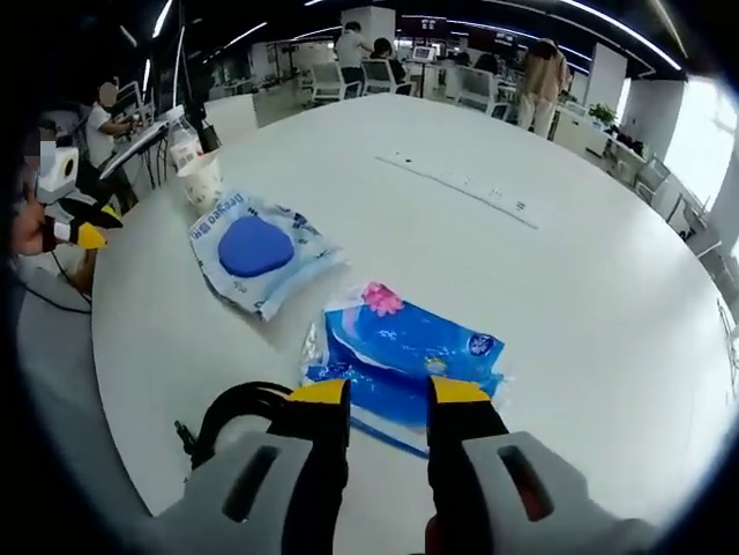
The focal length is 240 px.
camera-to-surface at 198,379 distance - 15.0 centimetres
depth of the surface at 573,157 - 52.4 centimetres
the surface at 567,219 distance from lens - 30.0 centimetres
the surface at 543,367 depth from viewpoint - 16.4 centimetres
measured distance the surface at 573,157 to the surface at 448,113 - 42.6 centimetres
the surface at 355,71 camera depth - 225.0 centimetres
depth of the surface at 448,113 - 63.6 centimetres
